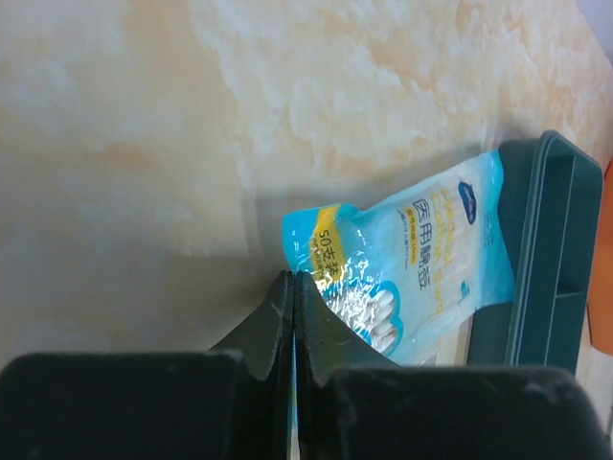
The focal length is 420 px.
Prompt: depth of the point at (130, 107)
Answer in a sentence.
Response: From the lens, the point at (130, 107) is about 0.107 m away.

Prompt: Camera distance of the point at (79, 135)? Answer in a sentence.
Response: The point at (79, 135) has a depth from the camera of 0.099 m.

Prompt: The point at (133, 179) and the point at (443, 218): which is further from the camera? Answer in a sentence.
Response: From the camera's viewpoint, the farther of the point at (133, 179) and the point at (443, 218) is the point at (443, 218).

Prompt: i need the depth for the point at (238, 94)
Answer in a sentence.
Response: The distance from the camera to the point at (238, 94) is 0.129 m.

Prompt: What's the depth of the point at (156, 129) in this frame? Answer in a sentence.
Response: From where the picture was taken, the point at (156, 129) is about 0.112 m away.

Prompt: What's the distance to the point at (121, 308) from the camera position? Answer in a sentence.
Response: In camera coordinates, the point at (121, 308) has a depth of 0.111 m.

